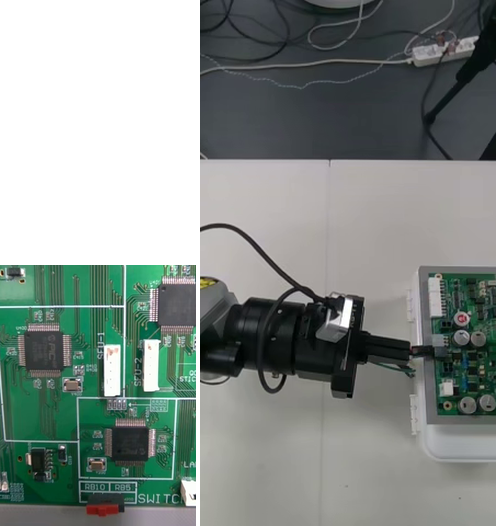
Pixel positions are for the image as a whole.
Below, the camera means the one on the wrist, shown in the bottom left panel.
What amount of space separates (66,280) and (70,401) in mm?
31

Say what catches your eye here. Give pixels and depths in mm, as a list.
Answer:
- board [52, 422]: 69 mm

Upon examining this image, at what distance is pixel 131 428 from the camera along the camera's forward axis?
67mm

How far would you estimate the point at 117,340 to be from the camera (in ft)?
0.20

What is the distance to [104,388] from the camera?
0.07m

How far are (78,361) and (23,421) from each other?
0.074ft

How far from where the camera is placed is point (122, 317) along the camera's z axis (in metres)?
0.06

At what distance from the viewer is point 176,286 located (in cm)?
5.7

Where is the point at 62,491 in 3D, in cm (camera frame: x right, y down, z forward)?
(-1.0, 2.7, 7.4)

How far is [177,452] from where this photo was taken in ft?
0.23

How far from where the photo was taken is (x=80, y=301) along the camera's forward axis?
6.0cm

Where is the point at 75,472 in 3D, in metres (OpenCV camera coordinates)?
(-0.006, 0.022, 0.072)

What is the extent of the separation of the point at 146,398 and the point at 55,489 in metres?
0.04

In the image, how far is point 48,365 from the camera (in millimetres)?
64

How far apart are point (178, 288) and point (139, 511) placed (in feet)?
0.20
